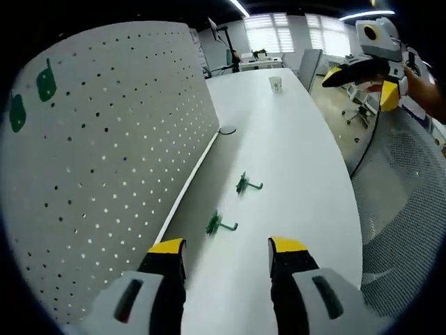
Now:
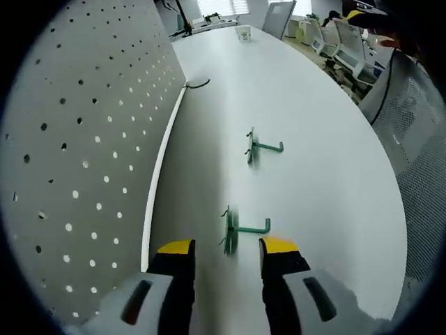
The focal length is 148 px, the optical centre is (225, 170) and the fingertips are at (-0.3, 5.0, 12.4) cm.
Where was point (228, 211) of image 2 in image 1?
[216, 213]
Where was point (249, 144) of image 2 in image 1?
[241, 181]
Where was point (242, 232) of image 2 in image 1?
[221, 226]
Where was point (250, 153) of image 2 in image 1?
[239, 186]
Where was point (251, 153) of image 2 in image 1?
[240, 186]
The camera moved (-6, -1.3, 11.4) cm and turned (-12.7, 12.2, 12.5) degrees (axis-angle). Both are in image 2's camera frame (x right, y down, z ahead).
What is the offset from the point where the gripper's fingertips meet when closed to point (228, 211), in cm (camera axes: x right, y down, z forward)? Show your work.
In image 1: (216, 213)
Lens distortion: small
Without the rotation = (216, 213) rotated by (12.7, -12.2, -12.5) degrees = (191, 184)
Shift in x = 191 - 228 = -37 px
Pixels from centre = 191 - 225 = -34 px
Depth = (focal length * move right - pixels from centre * move ahead) / shift = (148 * (-6) - (-34) * 11.4) / (-37) = (-888 - (-387.6)) / (-37) = -500.4 / (-37) = 13.5 cm
Right of the camera = (x - centre x) * depth / focal length = (228 - 225) * 13.5 / 148 = 0.3 cm
Down from the camera = (y - centre y) * depth / focal length = (211 - 170) * 13.5 / 148 = 3.7 cm
From the fingertips = (right, down, depth) - fingertips = (0.3, 3.7, 13.5) - (-0.3, 5.0, 12.4) = (0.6, -1.3, 1.1) cm
Between the fingers? maybe
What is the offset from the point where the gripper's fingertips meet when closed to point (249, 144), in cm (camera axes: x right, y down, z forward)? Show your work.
In image 1: (241, 181)
Lens distortion: small
Without the rotation = (241, 181) rotated by (12.7, -12.2, -12.5) degrees = (208, 148)
Shift in x = 208 - 249 = -41 px
Pixels from centre = 208 - 225 = -17 px
Depth = (focal length * move right - pixels from centre * move ahead) / shift = (148 * (-6) - (-17) * 11.4) / (-41) = (-888 - (-193.8)) / (-41) = -694.2 / (-41) = 16.9 cm
Right of the camera = (x - centre x) * depth / focal length = (249 - 225) * 16.9 / 148 = 2.7 cm
Down from the camera = (y - centre y) * depth / focal length = (144 - 170) * 16.9 / 148 = -3.0 cm
From the fingertips = (right, down, depth) - fingertips = (2.7, -3.0, 16.9) - (-0.3, 5.0, 12.4) = (3.0, -8.0, 4.5) cm
Between the fingers? no
